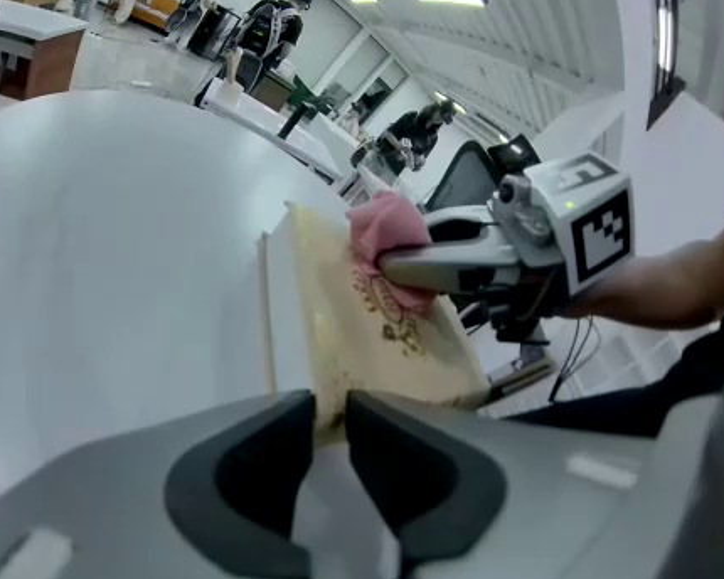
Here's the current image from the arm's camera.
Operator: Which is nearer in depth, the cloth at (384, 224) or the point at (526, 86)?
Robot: Should be the cloth at (384, 224).
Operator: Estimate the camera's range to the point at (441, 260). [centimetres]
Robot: That's 18.2 centimetres.
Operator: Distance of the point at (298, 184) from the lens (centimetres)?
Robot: Approximately 32.7 centimetres.
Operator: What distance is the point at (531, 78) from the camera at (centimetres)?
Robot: Roughly 202.9 centimetres from the viewpoint.
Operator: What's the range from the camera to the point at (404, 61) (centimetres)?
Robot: It's roughly 430.7 centimetres from the lens.
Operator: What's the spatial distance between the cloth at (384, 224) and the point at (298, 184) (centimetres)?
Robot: About 20.1 centimetres.
